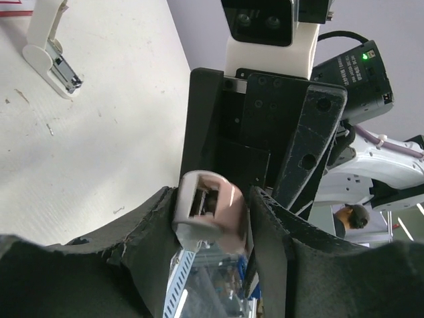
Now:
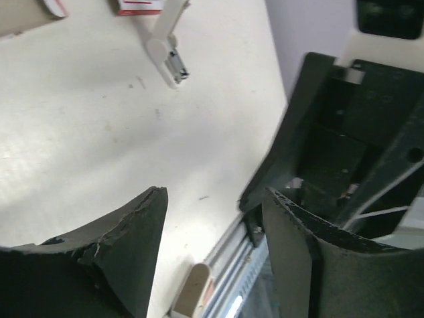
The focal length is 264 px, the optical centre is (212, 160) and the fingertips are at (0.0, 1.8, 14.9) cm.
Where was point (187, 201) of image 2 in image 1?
[99, 218]
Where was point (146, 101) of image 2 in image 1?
[31, 116]
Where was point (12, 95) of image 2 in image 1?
out of view
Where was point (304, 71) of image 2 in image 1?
[194, 90]
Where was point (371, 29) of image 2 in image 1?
[246, 37]
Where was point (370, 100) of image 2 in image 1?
[259, 108]
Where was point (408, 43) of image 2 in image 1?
[281, 50]
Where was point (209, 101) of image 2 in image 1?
[113, 107]
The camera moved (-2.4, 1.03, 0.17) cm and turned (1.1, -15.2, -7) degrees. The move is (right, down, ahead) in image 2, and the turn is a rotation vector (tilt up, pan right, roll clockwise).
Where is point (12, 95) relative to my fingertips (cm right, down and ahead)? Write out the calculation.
In image 1: out of view, so can't triangulate
Depth by eye: about 17.9 cm
Right of the camera: about -13.8 cm
Down from the camera: about -4.5 cm
From the fingertips = (right, down, depth) - fingertips = (-13.8, -4.5, 17.9) - (0.0, 1.8, 14.9) = (-13.8, -6.3, 3.0) cm
Would closing now pinch that exact spot? no
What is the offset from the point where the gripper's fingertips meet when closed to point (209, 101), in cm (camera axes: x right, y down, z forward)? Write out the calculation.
In image 1: (113, 107)
Lens distortion: small, but the shift is too small to rely on once the turn is undone
Depth by eye: about 38.6 cm
Right of the camera = (x - centre x) * depth / focal length = (209 - 212) * 38.6 / 264 = -0.4 cm
Down from the camera = (y - centre y) * depth / focal length = (101 - 160) * 38.6 / 264 = -8.6 cm
From the fingertips = (right, down, depth) - fingertips = (-0.4, -8.6, 38.6) - (0.0, 1.8, 14.9) = (-0.4, -10.4, 23.7) cm
Would closing now pinch that exact spot? no
